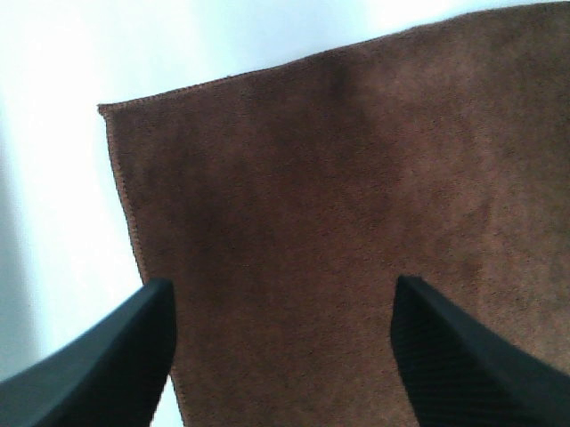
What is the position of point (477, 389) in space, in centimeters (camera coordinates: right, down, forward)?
(3.3, 3.3, 7.6)

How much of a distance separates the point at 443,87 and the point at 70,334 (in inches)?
9.65

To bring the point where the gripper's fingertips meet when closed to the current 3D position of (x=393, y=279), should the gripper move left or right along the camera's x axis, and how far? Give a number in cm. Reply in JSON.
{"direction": "right", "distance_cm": 6.2}

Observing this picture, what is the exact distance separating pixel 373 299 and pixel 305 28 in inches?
6.17

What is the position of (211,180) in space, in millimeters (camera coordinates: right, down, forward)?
(-40, -8, 242)

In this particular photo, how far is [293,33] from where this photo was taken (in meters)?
0.25

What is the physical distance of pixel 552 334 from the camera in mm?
253

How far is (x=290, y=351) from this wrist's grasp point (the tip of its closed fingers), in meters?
0.13

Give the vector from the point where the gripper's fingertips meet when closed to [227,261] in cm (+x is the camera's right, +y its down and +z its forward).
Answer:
(-3.1, 0.5, 12.0)

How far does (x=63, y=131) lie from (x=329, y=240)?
0.512 ft

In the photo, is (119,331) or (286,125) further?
(286,125)

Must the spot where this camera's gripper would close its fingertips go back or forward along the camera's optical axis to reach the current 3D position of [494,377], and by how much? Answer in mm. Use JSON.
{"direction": "back", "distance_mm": 48}

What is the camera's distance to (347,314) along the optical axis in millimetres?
245

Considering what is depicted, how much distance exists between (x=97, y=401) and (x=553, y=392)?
0.07m

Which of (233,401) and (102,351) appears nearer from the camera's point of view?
(102,351)

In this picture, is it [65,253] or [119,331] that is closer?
[119,331]

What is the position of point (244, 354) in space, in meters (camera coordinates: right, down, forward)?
(-0.021, 0.087, 0.240)

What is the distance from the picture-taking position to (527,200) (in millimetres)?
254

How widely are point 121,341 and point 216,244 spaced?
0.16m

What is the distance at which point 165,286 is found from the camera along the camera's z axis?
0.360ft

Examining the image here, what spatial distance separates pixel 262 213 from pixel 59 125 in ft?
0.39

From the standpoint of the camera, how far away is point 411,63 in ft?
0.83

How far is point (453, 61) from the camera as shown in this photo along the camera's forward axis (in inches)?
10.00

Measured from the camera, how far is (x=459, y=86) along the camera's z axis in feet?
0.83

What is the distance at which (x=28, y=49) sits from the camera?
238mm
